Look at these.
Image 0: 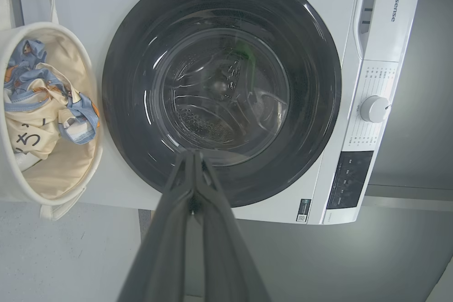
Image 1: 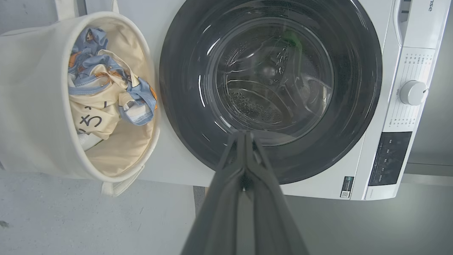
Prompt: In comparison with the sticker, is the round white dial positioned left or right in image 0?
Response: right

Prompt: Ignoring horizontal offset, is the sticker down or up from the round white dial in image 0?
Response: down

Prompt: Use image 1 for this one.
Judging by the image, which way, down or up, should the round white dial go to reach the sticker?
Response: down

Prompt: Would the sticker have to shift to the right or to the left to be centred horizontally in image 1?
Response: left

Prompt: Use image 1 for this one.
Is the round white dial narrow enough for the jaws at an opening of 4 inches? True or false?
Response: True

